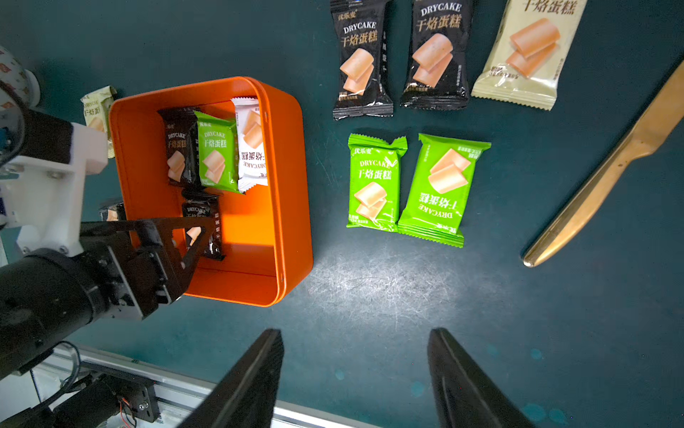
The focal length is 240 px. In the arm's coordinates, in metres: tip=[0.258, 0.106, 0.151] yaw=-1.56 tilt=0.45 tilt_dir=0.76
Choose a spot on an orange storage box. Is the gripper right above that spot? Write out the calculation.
Orange storage box: pixel (292, 184)
Spot straight below the gripper: (399, 247)
Offset right in the picture ≈ -0.095 m
Offset up in the picture ≈ 0.055 m
Picture right, in the arm's axes = (cos(yaw), sin(yaw)) = (cos(-1.56), sin(-1.56)) = (0.011, -1.000)
Picture up, in the arm's axes = (-sin(yaw), cos(yaw)) = (1.000, 0.011)
Move = offset right × picture right + offset up × picture up = -0.095 × (0.011, -1.000) + 0.055 × (1.000, 0.011) = (0.054, 0.096) m
New position = tip + move = (0.258, 0.106) + (0.054, 0.096) = (0.312, 0.202) m
Length of the move = √(0.054² + 0.096²) = 0.110 m
Lined up (within 0.02 m)? 0.110 ≥ 0.02, so no
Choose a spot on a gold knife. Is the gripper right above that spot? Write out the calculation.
Gold knife: pixel (606, 166)
Spot straight below the gripper: (399, 247)
Offset right in the picture ≈ 0.142 m
Offset up in the picture ≈ 0.070 m
Picture right, in the arm's axes = (cos(yaw), sin(yaw)) = (cos(-1.56), sin(-1.56)) = (0.011, -1.000)
Picture up, in the arm's axes = (-sin(yaw), cos(yaw)) = (1.000, 0.011)
Move = offset right × picture right + offset up × picture up = 0.142 × (0.011, -1.000) + 0.070 × (1.000, 0.011) = (0.072, -0.141) m
New position = tip + move = (0.258, 0.106) + (0.072, -0.141) = (0.330, -0.035) m
Length of the move = √(0.072² + (-0.141)²) = 0.158 m
Lined up (within 0.02 m)? 0.158 ≥ 0.02, so no
